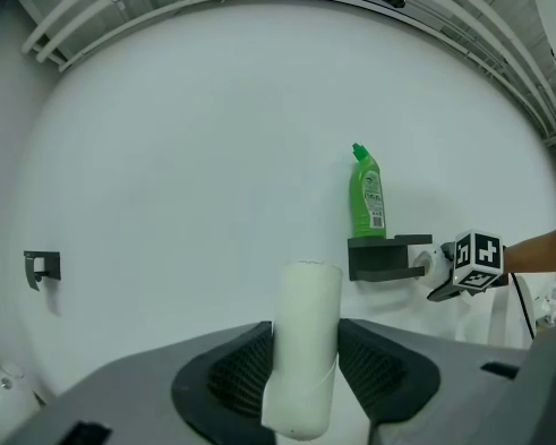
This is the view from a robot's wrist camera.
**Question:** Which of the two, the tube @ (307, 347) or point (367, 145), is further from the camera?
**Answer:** Point (367, 145)

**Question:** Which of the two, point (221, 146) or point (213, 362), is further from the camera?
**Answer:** Point (221, 146)

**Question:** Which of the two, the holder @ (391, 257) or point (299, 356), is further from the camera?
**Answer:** The holder @ (391, 257)

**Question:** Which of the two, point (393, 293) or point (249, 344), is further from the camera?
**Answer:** Point (393, 293)

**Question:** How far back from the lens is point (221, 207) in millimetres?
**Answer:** About 388 mm

